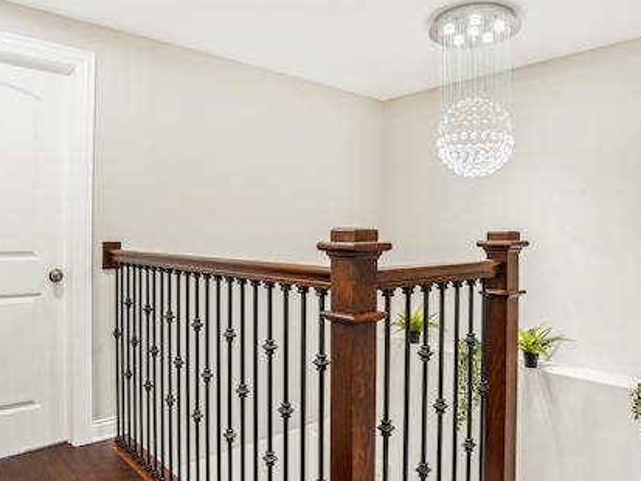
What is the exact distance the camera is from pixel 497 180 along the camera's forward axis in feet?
11.4

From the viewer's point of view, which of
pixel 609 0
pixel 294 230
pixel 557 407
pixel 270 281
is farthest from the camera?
pixel 294 230

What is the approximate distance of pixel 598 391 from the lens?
2802mm

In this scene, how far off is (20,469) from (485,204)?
3077 mm

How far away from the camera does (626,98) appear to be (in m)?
2.85

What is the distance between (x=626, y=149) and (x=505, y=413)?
74.1 inches

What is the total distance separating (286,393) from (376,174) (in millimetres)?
2839

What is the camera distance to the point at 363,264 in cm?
130

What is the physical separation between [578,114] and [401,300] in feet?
6.09

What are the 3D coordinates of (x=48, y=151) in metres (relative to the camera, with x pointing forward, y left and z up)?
(2.59, 1.37, 0.45)

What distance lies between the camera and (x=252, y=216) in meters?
3.36

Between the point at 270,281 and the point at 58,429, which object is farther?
the point at 58,429

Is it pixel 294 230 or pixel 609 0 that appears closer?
pixel 609 0

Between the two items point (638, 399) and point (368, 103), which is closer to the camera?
point (638, 399)

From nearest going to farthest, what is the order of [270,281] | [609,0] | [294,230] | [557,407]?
[270,281]
[609,0]
[557,407]
[294,230]

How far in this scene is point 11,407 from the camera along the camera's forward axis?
252 centimetres

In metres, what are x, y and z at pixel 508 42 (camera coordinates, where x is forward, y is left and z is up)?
(2.87, -1.07, 1.13)

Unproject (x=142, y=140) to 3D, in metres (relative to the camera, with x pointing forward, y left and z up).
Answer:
(2.84, 0.99, 0.56)

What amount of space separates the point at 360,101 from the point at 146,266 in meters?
2.38

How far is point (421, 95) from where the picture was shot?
3.93 meters

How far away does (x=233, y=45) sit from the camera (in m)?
2.99

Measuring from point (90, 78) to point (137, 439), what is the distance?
6.11 feet

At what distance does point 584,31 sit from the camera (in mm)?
2702
